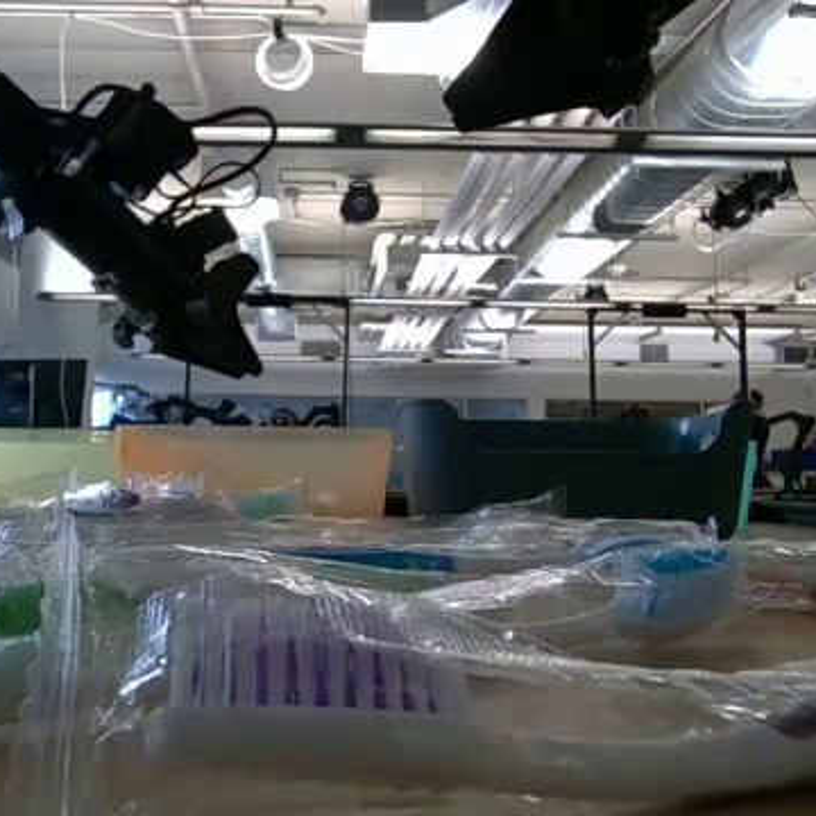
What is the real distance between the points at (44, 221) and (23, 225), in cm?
2.0
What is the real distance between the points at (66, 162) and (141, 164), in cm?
5.5
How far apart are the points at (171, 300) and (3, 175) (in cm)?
14.2
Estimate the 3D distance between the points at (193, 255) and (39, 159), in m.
0.13
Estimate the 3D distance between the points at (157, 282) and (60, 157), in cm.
11.6
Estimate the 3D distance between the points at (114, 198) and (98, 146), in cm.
4.0
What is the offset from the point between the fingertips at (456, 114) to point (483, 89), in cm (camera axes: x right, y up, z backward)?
0.9, 0.2, 2.7
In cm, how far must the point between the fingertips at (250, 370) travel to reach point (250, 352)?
2.9
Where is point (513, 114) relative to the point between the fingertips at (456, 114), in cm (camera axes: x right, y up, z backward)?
3.2, 0.1, -0.3
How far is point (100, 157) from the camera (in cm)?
54.7
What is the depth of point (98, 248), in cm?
53.9
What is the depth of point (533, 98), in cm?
40.4
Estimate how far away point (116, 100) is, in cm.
56.5
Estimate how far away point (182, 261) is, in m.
0.58
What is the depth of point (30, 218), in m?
0.51
